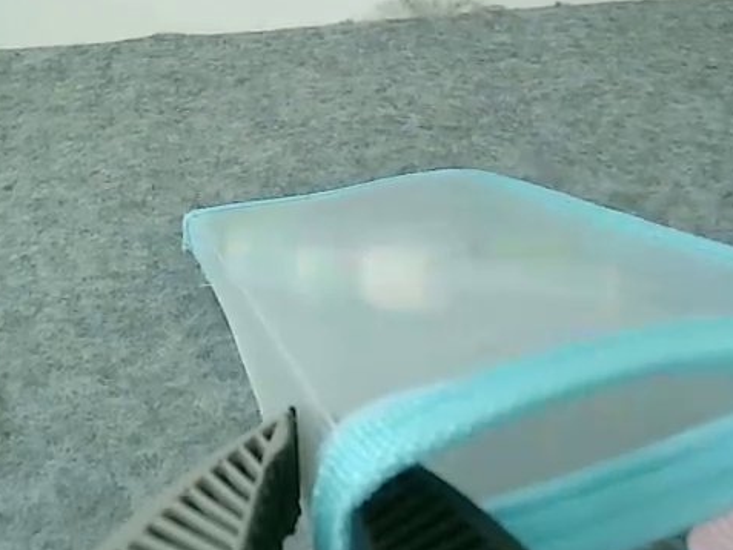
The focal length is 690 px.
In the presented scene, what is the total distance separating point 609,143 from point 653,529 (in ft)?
0.660

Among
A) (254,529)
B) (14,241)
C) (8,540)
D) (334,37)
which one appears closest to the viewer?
(254,529)

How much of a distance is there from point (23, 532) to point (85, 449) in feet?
0.093

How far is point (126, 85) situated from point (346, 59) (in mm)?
103

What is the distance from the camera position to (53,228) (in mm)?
275

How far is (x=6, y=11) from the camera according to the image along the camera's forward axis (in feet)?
1.154

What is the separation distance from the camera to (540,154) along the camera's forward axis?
11.29 inches

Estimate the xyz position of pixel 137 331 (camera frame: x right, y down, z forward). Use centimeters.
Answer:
(-8.0, 2.0, 24.2)

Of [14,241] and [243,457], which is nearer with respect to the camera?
[243,457]

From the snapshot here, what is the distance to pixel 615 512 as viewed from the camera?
119mm

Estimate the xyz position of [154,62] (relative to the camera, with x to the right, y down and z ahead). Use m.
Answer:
(-0.101, -0.101, 0.339)

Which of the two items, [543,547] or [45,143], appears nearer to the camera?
[543,547]

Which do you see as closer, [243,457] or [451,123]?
[243,457]

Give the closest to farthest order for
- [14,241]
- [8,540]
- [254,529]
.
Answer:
1. [254,529]
2. [8,540]
3. [14,241]

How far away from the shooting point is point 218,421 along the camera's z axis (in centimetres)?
21.9

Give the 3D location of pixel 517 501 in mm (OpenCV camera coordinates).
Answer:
(26, 39, 116)

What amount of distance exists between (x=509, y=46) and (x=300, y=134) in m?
0.110

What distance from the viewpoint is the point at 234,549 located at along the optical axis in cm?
9.2

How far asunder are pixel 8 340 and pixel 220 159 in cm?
10.9

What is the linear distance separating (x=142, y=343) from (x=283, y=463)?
137 millimetres

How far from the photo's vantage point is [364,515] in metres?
0.103

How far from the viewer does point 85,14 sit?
1.163 ft

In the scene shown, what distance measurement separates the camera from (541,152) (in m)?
0.287
